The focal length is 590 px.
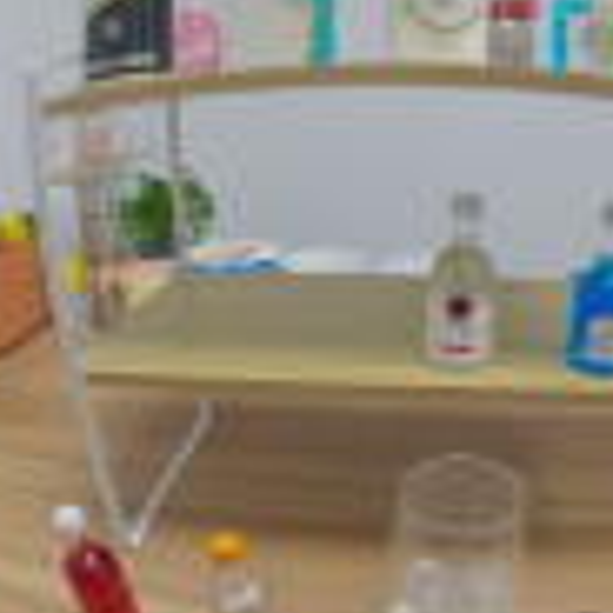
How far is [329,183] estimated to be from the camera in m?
2.128

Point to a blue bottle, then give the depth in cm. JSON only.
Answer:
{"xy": [609, 296], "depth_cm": 28.8}

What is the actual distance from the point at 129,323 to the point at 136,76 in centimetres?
19.4

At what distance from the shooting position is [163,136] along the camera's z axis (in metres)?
2.082

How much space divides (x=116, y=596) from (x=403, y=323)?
0.266m

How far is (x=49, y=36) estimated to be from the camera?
52.48 inches

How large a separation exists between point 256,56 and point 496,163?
1.865 metres

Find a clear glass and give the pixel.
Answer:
(456, 569)

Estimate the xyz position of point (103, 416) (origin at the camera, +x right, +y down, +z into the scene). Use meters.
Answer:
(-0.229, 0.117, 0.613)

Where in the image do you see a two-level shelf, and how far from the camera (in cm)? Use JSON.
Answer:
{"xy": [456, 76], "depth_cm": 25.1}

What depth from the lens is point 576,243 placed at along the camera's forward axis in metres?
2.006

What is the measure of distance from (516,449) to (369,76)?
384 mm

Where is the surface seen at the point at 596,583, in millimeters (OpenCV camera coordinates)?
(198, 195, 338)

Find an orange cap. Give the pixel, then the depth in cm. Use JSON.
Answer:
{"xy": [229, 543], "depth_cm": 29.0}

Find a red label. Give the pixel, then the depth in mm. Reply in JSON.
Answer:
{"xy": [463, 289], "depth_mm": 305}

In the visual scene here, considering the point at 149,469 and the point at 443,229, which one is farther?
the point at 443,229

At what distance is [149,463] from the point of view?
1.727 feet

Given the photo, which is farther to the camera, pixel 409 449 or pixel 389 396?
pixel 409 449

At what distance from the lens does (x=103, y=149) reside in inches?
58.51

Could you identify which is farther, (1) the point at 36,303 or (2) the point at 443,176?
(2) the point at 443,176

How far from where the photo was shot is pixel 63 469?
0.521 meters

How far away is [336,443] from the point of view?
542 mm
